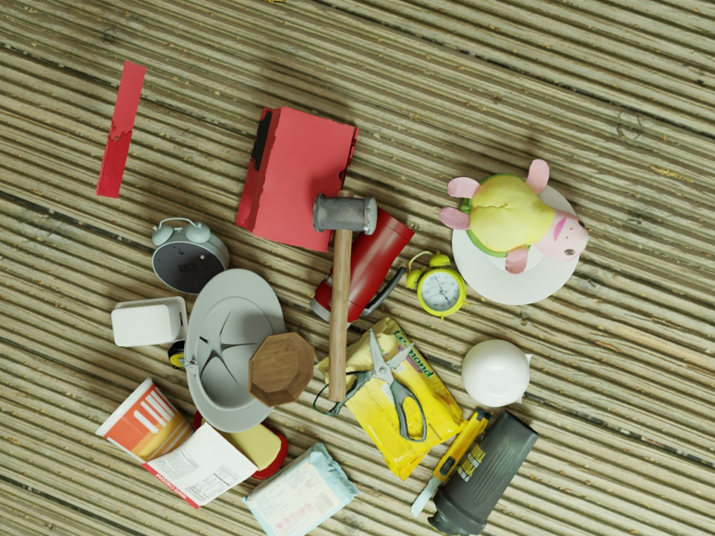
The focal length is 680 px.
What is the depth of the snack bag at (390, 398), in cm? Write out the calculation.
Edge pixels: (349, 345), (436, 446)
Real size across the view ≈ 22.2 cm
Size in the image = √((436 - 349)² + (446 - 345)²) = 133 px
Depth = focal length × real size / size in the image = 680 × 22.2 / 133 = 113.5 cm
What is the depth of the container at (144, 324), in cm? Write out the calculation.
Edge pixels: (111, 326), (187, 318)
Real size across the view ≈ 13.2 cm
Size in the image = √((187 - 111)² + (326 - 318)²) = 76 px
Depth = focal length × real size / size in the image = 680 × 13.2 / 76 = 118.1 cm
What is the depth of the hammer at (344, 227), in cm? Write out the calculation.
Edge pixels: (342, 194), (342, 400)
Real size across the view ≈ 32.2 cm
Size in the image = 400 - 194 = 206 px
Depth = focal length × real size / size in the image = 680 × 32.2 / 206 = 106.3 cm
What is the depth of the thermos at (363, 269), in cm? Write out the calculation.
Edge pixels: (396, 219), (324, 320)
Real size across the view ≈ 20.6 cm
Size in the image = √((396 - 324)² + (320 - 219)²) = 124 px
Depth = focal length × real size / size in the image = 680 × 20.6 / 124 = 113.0 cm
